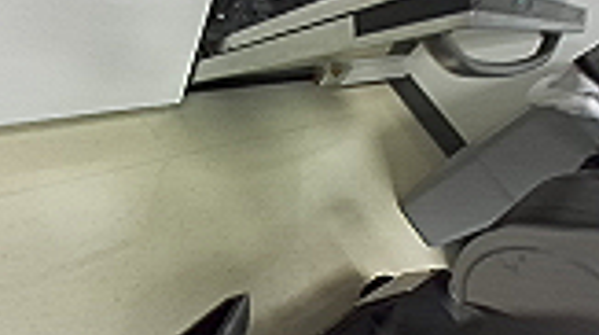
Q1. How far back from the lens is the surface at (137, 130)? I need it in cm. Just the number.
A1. 87.2

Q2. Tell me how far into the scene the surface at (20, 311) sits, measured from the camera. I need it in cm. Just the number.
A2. 59.5

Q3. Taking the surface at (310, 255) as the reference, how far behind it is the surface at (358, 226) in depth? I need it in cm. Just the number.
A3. 14.8

